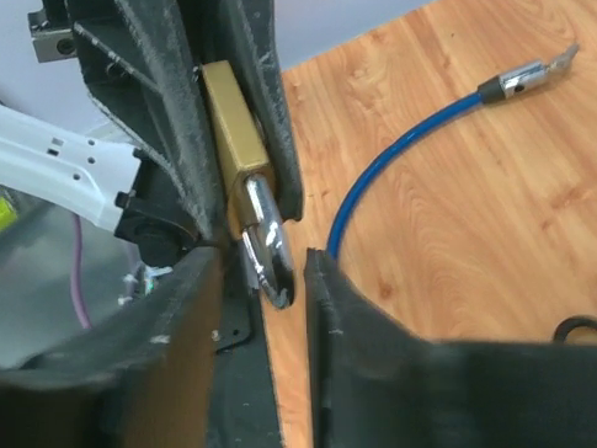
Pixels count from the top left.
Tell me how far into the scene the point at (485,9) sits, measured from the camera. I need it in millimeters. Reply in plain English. The camera is separated from the point at (485,9) by 594 mm.
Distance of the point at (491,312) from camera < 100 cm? yes
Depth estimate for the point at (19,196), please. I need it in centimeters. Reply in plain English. The distance from the camera to the point at (19,196) is 71.7 cm.
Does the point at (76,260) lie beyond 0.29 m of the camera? yes
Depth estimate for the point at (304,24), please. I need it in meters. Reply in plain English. The distance from the camera to the point at (304,24) is 0.691 m.
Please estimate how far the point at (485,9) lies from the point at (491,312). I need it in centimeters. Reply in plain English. In the real scene, the point at (485,9) and the point at (491,312) are separated by 36.2 cm, point to point.
